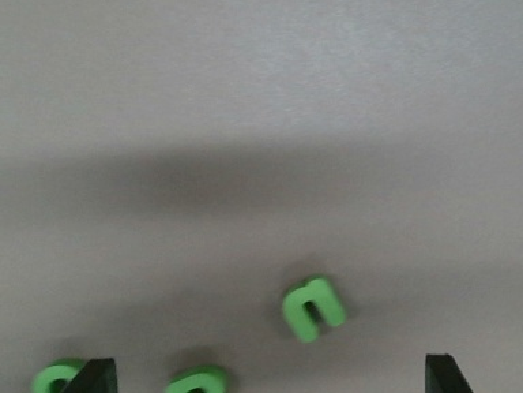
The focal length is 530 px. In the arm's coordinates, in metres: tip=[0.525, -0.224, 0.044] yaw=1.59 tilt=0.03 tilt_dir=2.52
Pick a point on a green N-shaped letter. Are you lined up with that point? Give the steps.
Green N-shaped letter: at (315, 292)
Where the gripper would land: (278, 309)
Offset right in the image ≈ 0.015 m
Offset up in the image ≈ 0.009 m
Image right, in the arm's axes = (cos(yaw), sin(yaw)) = (cos(1.59), sin(1.59)) = (-0.019, 1.000)
Image up, in the arm's axes = (-sin(yaw), cos(yaw)) = (-1.000, -0.019)
Move = offset right × image right + offset up × image up = 0.015 × (-0.019, 1.000) + 0.009 × (-1.000, -0.019) = (-0.009, 0.015) m
Target = tip + move = (0.525, -0.224) + (-0.009, 0.015) = (0.516, -0.209) m
Length of the move = √((-0.009)² + 0.015²) = 0.017 m
Lined up (within 0.02 m)? 0.017 < 0.02, so yes
